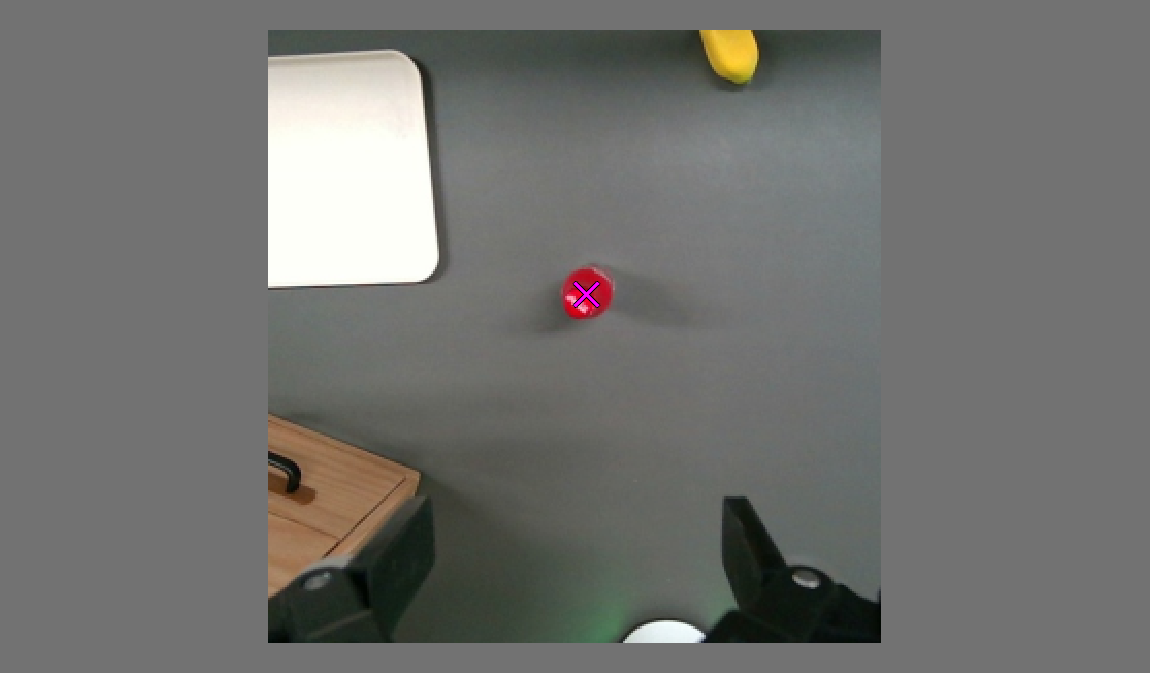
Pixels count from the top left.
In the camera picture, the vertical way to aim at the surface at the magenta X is up.
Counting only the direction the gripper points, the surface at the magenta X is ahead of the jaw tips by 0.307 meters.
